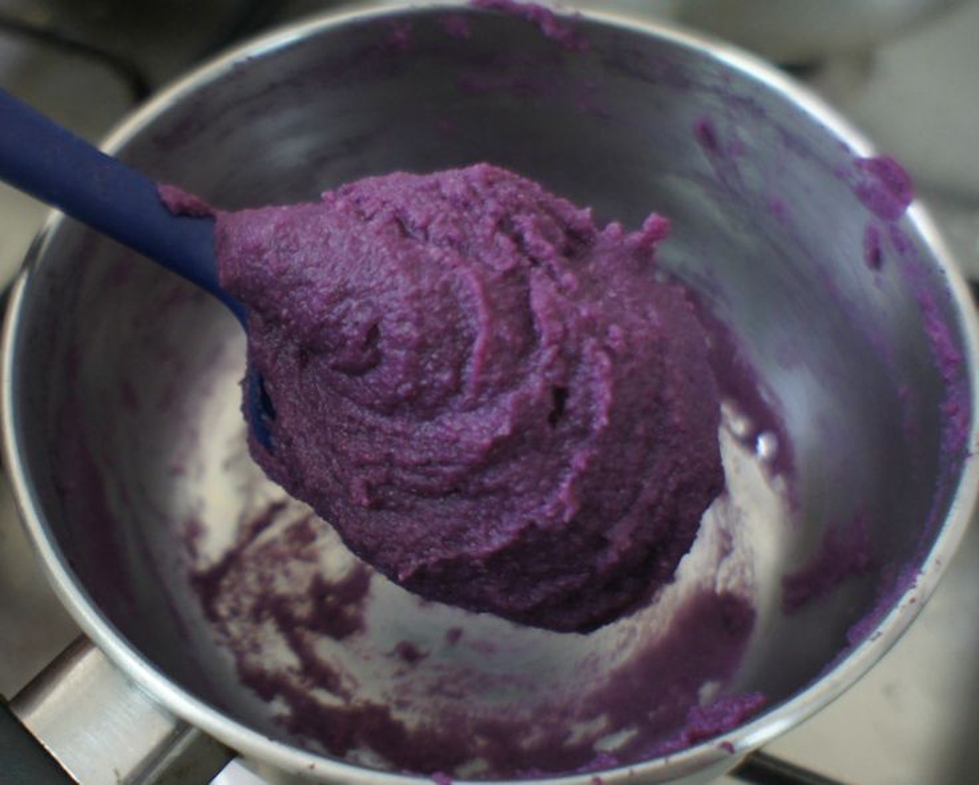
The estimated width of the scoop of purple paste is 6.9 cm.
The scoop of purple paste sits 23.6 cm from the camera.
